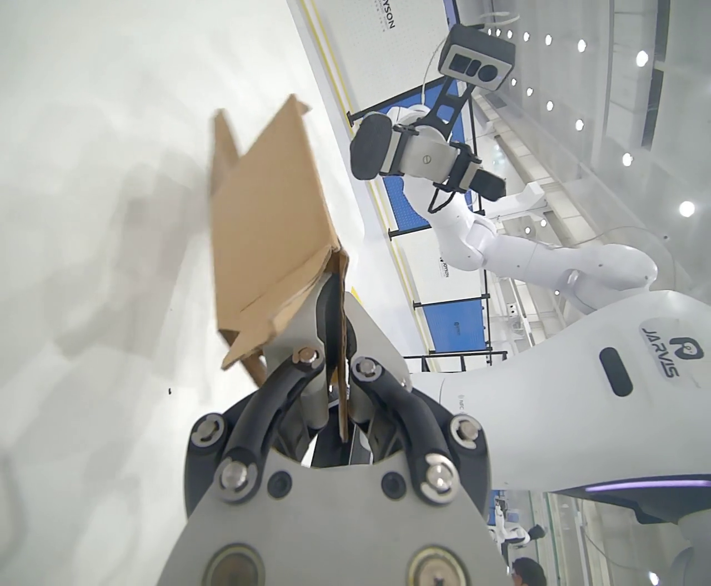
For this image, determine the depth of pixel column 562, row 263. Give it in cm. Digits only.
51.0
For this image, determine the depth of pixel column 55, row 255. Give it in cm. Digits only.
14.7
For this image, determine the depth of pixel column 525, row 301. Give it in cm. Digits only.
520.5
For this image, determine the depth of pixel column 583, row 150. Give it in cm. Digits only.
429.5
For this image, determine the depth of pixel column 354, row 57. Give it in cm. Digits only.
236.3
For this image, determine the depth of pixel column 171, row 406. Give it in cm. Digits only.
20.3
